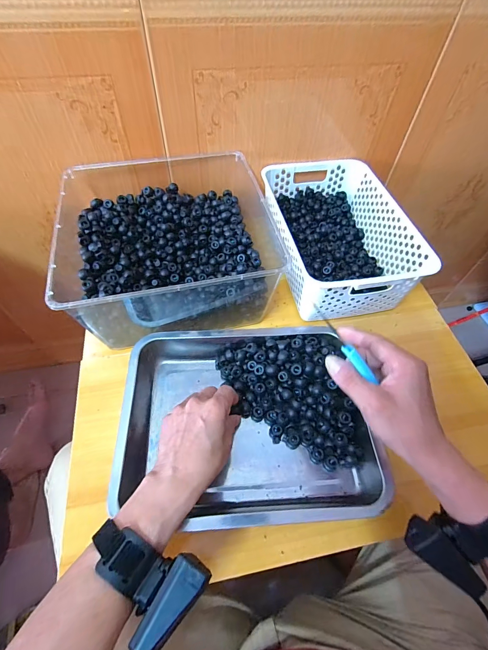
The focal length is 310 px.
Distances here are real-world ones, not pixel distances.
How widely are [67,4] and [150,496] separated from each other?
0.57 m

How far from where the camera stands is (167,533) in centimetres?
27.9

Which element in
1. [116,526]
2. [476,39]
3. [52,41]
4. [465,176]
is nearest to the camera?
[116,526]

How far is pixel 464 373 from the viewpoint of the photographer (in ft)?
1.60

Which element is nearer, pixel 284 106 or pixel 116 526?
pixel 116 526

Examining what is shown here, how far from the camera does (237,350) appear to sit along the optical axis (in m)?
0.45

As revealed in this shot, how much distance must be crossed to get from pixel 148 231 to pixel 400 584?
636 mm

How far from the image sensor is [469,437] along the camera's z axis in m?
0.48

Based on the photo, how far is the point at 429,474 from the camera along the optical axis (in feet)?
0.91

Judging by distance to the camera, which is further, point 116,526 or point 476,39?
point 476,39

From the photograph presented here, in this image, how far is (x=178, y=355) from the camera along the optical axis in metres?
0.47

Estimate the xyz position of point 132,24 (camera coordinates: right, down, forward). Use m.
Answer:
(-0.143, -0.385, 0.399)

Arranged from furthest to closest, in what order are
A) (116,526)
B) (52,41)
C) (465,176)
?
(465,176)
(52,41)
(116,526)

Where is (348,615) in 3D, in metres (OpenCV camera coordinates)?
(0.131, 0.365, 0.392)

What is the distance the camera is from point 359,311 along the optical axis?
50.0 centimetres

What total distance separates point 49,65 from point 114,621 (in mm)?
626

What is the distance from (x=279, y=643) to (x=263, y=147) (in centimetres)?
70.6

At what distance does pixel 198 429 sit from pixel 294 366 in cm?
15.8

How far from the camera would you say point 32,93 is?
1.454 ft

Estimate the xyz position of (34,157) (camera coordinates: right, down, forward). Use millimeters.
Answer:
(-344, -275, 514)

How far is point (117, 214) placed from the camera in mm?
524

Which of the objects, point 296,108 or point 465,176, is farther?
point 465,176

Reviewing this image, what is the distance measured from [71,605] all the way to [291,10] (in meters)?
0.68
